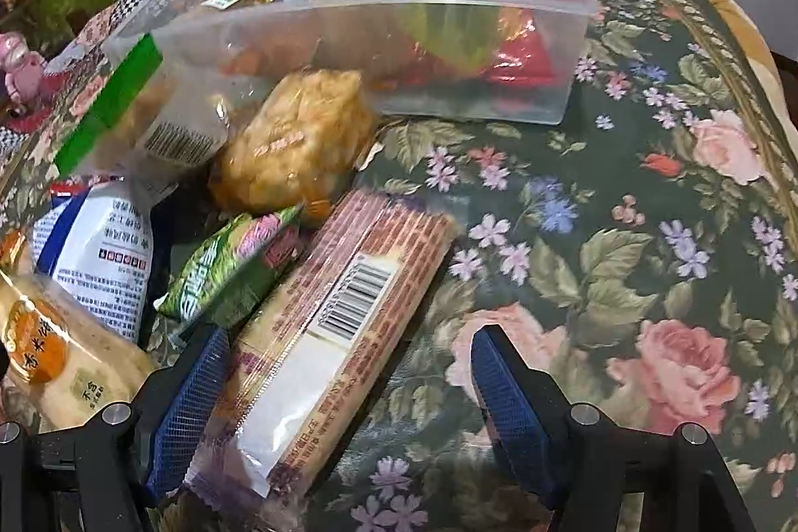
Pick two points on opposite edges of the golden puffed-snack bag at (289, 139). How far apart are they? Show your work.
Actual span ≈ 4.9 cm
Edges: (252, 117), (348, 174)
Apparent span = √((348 − 252)² + (174 − 117)²) = 112 px
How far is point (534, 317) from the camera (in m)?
0.131
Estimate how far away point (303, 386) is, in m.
0.108
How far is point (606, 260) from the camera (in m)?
0.136
